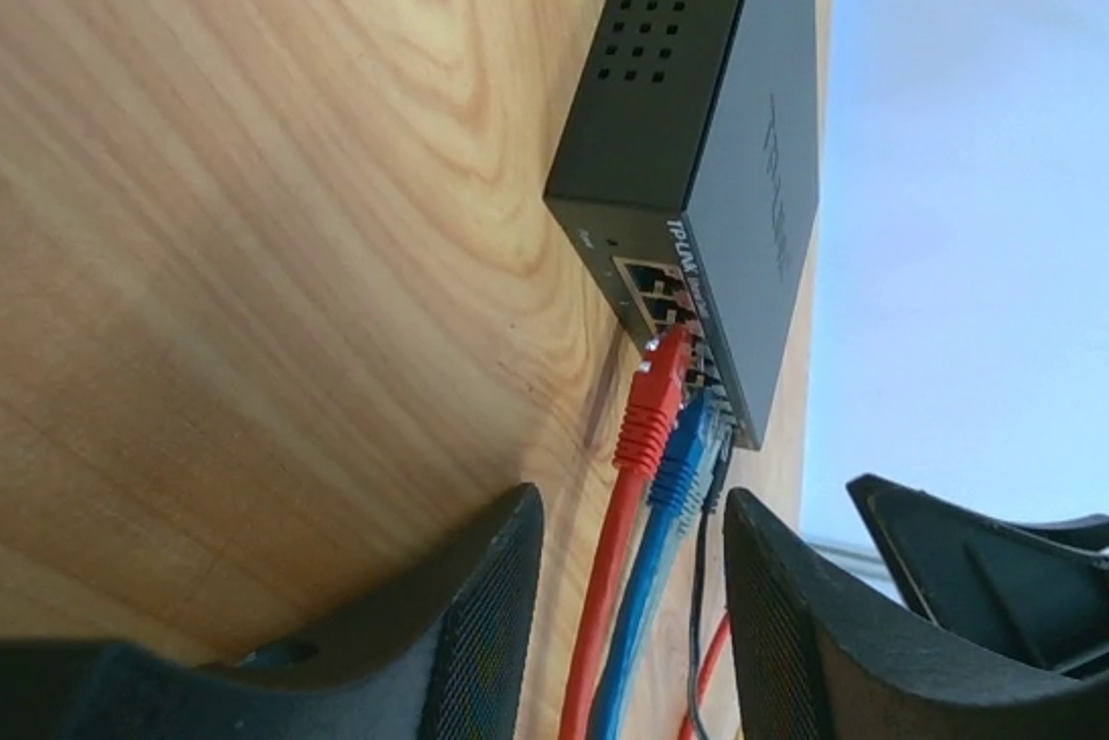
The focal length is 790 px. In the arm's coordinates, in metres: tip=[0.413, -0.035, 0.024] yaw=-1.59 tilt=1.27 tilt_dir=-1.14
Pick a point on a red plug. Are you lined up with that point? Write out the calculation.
Red plug: at (661, 378)
Going straight down, the gripper lands at: (533, 495)
Error right in the image ~ 0.035 m
Error up in the image ~ 0.013 m
Image right, in the arm's axes = (cos(yaw), sin(yaw)) = (cos(-1.59), sin(-1.59)) = (-0.019, -1.000)
Image up, in the arm's axes = (-sin(yaw), cos(yaw)) = (1.000, -0.019)
Move = error right * image right + error up * image up = 0.035 * (-0.019, -1.000) + 0.013 * (1.000, -0.019) = (0.012, -0.035) m
New position = tip + move = (0.413, -0.035) + (0.012, -0.035) = (0.425, -0.070) m
Length of the move = sqrt(0.012**2 + (-0.035)**2) = 0.037 m
Lined up (within 0.02 m)? 0.037 >= 0.02, so no
